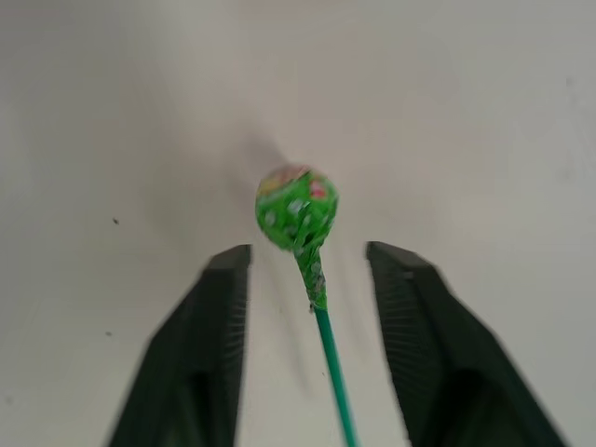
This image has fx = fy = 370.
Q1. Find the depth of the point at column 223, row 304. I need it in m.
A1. It's roughly 0.072 m from the lens.

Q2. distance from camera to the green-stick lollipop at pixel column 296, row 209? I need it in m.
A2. 0.096 m, roughly.

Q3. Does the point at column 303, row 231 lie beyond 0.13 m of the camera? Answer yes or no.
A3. No

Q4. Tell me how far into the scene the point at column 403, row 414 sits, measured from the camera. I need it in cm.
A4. The point at column 403, row 414 sits about 7.5 cm away.

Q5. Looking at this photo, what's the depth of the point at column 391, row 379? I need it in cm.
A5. 8.3 cm or so.

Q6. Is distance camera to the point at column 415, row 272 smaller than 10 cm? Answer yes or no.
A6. Yes

